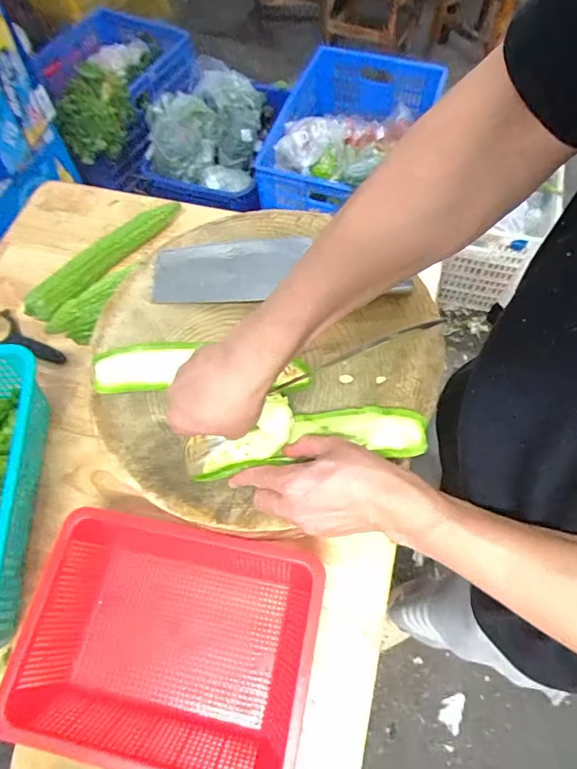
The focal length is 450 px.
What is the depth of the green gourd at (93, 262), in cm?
75.6
